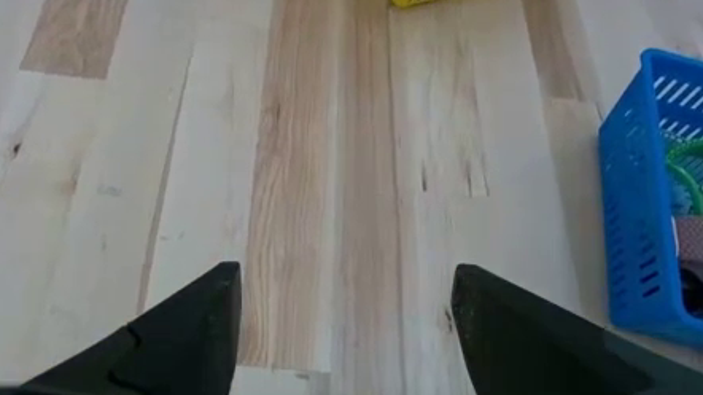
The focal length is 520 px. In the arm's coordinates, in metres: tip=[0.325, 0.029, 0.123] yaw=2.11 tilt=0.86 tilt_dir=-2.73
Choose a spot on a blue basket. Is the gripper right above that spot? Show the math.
Blue basket: pixel (689, 99)
Where the gripper would land: (279, 384)
Error right in the picture ≈ 0.226 m
Error up in the picture ≈ 0.153 m
Picture right, in the arm's axes = (cos(yaw), sin(yaw)) = (cos(2.11), sin(2.11)) = (-0.513, 0.858)
Picture up, in the arm's axes = (-sin(yaw), cos(yaw)) = (-0.858, -0.513)
Move = error right × picture right + error up × picture up = 0.226 × (-0.513, 0.858) + 0.153 × (-0.858, -0.513) = (-0.247, 0.115) m
Target = tip + move = (0.325, 0.029) + (-0.247, 0.115) = (0.078, 0.144) m
Length of the move = √((-0.247)² + 0.115²) = 0.272 m
Lined up (within 0.02 m)? 0.272 ≥ 0.02, so no
